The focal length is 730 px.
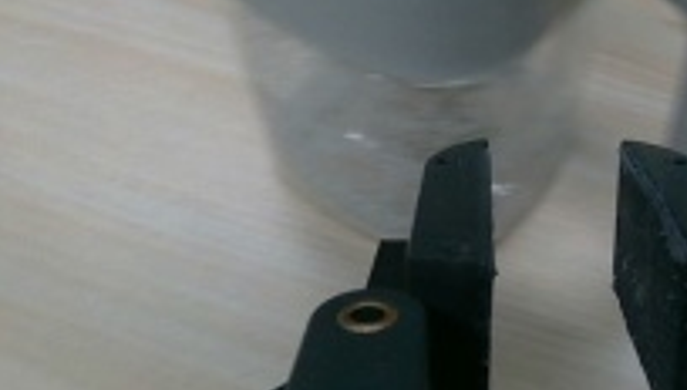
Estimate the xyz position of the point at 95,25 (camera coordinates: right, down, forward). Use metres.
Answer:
(-0.076, -0.054, 0.248)

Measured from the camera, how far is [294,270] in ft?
0.621

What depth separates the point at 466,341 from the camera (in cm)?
7.6

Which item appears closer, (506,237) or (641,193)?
(641,193)

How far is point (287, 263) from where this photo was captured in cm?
19.0

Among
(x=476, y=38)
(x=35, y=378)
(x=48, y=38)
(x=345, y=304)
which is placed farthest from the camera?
(x=48, y=38)

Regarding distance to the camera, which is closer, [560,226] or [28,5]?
[560,226]

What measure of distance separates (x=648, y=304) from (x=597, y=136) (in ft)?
0.417

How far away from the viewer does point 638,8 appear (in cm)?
22.7

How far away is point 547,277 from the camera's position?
178 mm

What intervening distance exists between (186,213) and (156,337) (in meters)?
0.034

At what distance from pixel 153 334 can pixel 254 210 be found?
0.128 ft

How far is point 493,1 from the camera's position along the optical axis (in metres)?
0.118

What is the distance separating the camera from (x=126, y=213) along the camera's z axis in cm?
20.5

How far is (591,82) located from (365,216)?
3.24 inches

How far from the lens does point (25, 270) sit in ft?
0.654

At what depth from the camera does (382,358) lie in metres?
0.066

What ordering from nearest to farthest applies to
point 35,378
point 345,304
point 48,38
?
point 345,304, point 35,378, point 48,38

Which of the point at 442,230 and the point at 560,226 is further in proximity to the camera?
the point at 560,226

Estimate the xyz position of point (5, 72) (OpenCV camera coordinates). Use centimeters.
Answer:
(-9.9, -3.7, 24.0)

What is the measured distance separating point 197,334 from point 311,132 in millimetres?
54

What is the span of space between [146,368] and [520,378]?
8.5 cm

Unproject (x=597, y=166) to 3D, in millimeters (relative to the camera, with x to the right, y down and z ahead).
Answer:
(70, -8, 195)
